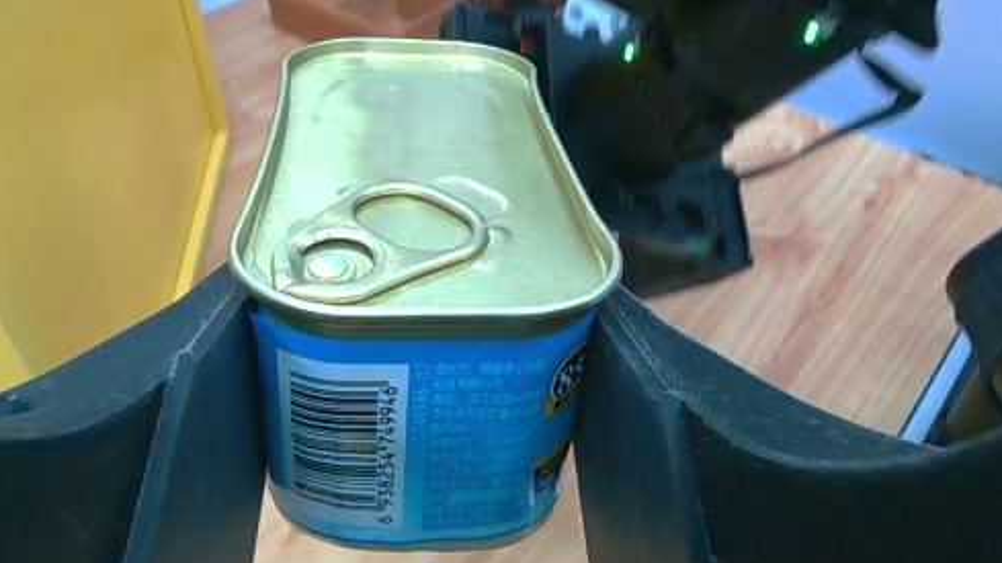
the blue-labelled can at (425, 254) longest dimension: 9.5 cm
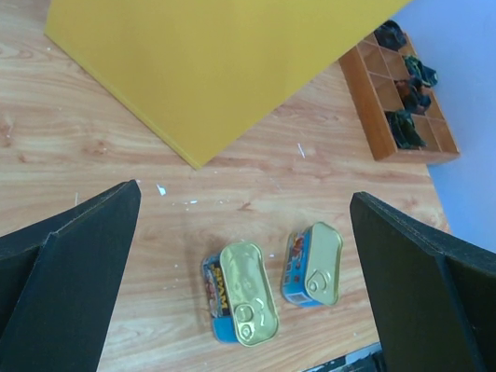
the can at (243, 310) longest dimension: 9.9 cm
